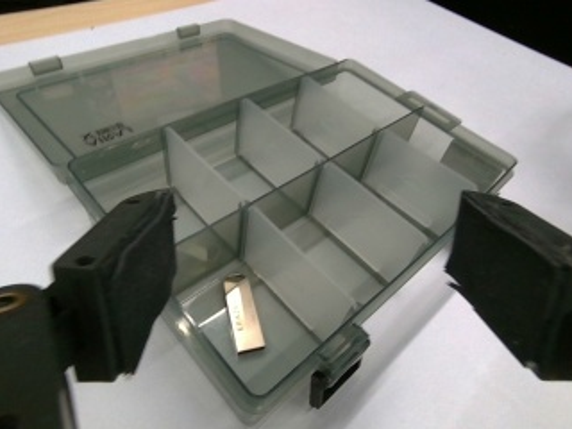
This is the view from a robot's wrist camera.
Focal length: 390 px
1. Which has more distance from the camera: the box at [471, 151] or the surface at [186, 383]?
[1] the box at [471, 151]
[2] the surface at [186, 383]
1
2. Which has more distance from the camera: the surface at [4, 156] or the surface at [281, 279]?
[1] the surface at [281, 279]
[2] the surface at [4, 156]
2
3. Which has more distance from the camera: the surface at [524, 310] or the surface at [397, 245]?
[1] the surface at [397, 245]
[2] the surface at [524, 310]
1
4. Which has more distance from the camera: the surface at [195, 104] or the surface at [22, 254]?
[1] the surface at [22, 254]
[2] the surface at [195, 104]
2
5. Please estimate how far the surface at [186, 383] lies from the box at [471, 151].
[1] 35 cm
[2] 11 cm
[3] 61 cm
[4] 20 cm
4
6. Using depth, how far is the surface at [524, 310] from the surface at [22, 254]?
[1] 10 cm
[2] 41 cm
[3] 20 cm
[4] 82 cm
3
